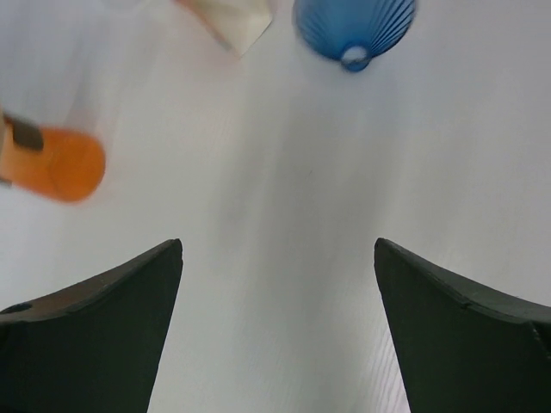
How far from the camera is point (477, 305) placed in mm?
76

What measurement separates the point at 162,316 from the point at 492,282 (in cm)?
27.9

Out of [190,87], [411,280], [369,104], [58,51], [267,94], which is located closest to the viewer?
[411,280]

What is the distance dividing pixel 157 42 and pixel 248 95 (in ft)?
0.467

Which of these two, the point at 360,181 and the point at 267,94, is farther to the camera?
the point at 267,94

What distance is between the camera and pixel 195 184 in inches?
14.37

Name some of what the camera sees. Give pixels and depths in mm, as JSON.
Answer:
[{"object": "blue dripper", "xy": [353, 27], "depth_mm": 310}]

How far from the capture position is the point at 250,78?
0.363 meters

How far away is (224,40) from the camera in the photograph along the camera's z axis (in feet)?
1.224

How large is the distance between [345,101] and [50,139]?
307 mm

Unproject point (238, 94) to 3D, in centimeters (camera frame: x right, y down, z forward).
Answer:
(-4.5, -12.4, 36.4)

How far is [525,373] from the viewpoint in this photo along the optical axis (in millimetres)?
59

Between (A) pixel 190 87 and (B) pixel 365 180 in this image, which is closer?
(B) pixel 365 180

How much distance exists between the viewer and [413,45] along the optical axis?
324mm

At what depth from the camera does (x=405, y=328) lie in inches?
4.40

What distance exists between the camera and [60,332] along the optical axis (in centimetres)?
6.7

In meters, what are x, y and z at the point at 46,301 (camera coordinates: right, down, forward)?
(-0.057, 0.023, 0.081)

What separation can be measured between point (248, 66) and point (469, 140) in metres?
0.234
